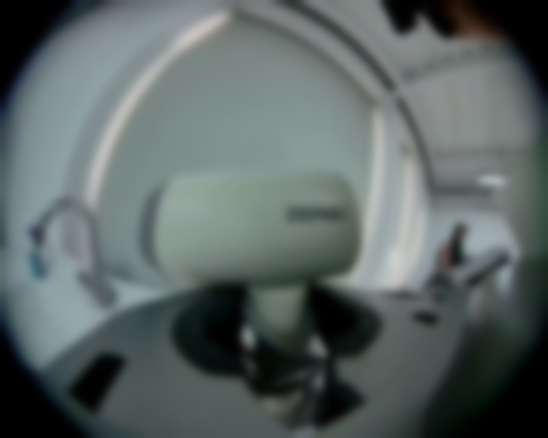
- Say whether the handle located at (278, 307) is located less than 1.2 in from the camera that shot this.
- Nope.
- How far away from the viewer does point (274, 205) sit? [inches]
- About 2.5 in.
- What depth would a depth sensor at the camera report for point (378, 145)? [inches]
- About 35.6 in.
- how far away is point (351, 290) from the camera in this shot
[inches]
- About 2.5 in.
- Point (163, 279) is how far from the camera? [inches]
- About 14.2 in.
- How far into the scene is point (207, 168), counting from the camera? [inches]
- About 15.9 in.
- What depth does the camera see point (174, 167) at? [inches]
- About 13.9 in.
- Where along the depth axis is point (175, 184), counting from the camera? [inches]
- About 2.5 in.
